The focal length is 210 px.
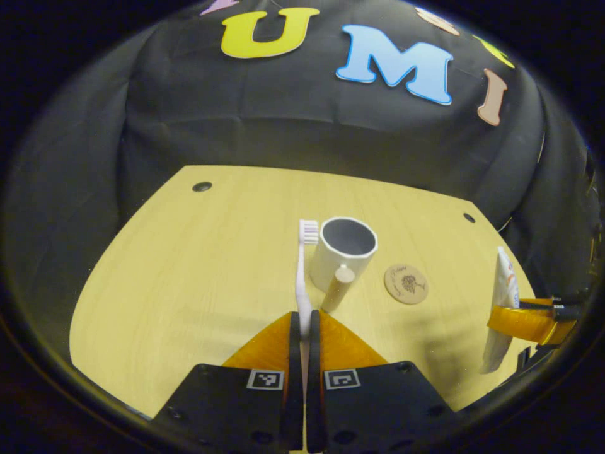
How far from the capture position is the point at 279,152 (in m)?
0.633

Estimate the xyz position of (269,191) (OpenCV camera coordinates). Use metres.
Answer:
(-0.089, -0.109, 0.531)

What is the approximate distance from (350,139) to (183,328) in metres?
0.685

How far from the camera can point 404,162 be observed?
1.983 feet

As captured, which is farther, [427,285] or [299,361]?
[427,285]

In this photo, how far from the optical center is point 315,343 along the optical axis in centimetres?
9.6

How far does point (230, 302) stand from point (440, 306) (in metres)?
0.378

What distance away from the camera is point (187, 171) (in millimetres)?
593

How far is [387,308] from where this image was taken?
285 millimetres

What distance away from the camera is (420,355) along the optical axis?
0.211m

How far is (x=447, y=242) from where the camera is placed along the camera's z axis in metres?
0.442

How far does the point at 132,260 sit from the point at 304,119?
0.623m

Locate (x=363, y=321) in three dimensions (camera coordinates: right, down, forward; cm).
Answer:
(9.2, 16.0, 26.4)

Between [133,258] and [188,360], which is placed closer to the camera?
[188,360]

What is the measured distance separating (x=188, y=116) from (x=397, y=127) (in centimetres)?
71.0

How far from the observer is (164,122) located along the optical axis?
0.522m

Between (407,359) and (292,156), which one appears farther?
(292,156)

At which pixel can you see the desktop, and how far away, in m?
(198, 277), 0.290 m
